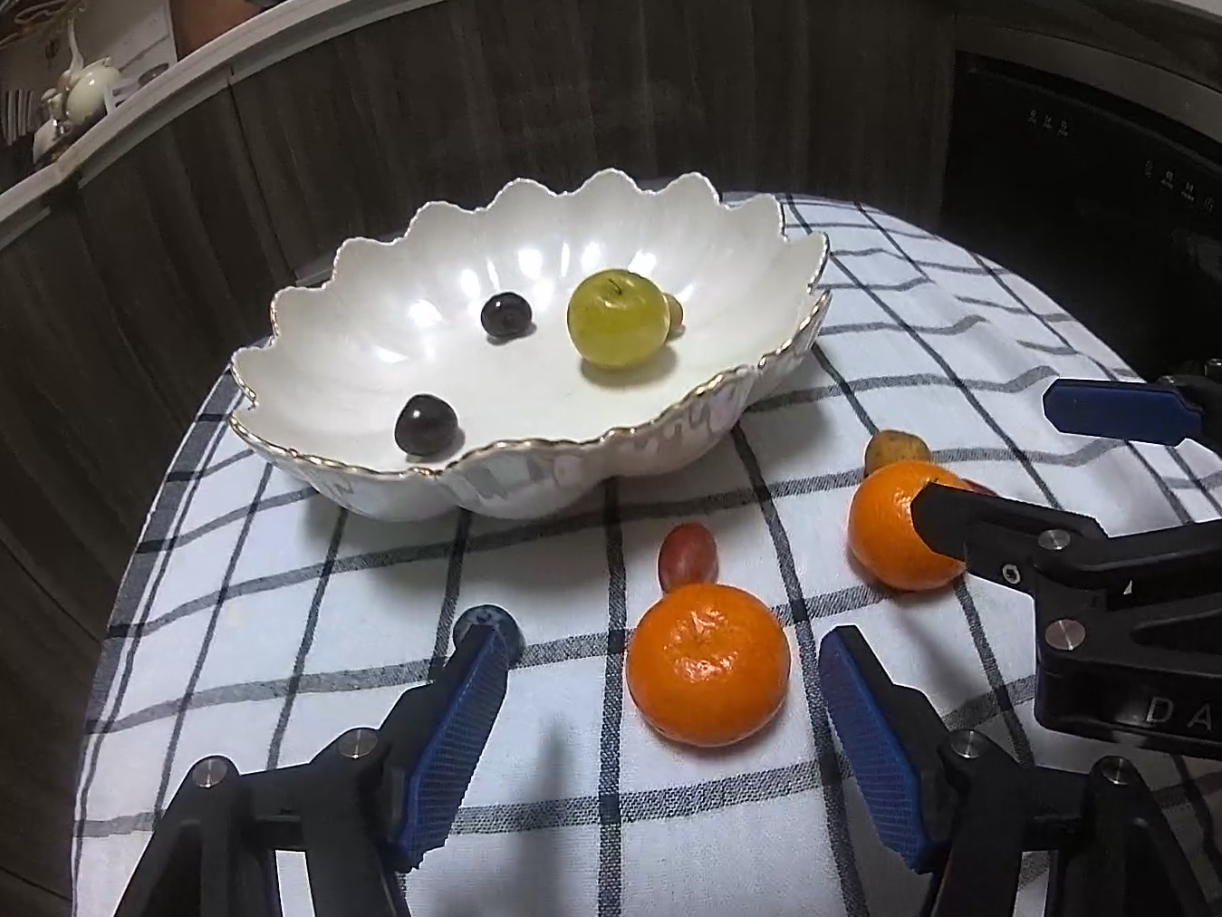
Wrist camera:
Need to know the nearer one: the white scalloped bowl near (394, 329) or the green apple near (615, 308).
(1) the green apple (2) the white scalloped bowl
(1) the green apple
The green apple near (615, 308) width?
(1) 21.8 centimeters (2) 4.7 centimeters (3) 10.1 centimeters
(2) 4.7 centimeters
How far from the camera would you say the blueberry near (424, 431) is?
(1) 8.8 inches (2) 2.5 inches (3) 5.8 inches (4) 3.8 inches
(1) 8.8 inches
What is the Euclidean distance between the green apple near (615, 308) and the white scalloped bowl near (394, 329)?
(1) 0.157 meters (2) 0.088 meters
(1) 0.157 meters
